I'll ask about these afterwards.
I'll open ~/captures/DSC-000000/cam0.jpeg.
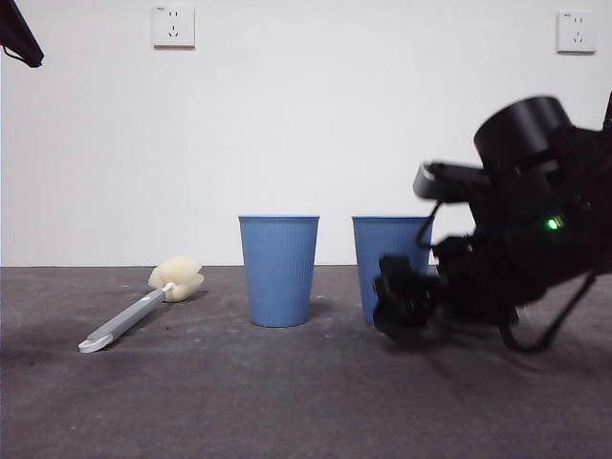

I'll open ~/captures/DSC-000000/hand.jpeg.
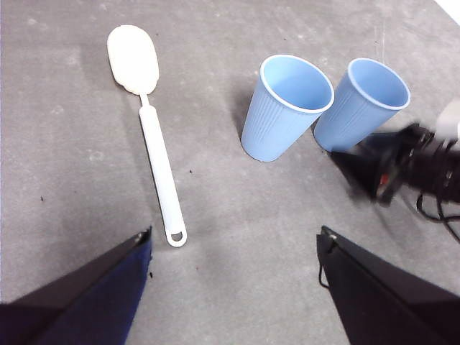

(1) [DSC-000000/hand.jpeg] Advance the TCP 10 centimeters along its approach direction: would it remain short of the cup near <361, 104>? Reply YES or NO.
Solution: YES
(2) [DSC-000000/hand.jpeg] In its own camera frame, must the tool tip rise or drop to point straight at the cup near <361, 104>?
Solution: up
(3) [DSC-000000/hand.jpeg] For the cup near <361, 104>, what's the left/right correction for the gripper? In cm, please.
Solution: right by 14.2 centimeters
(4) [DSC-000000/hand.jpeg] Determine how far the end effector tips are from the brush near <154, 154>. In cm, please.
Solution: 23.5 centimeters
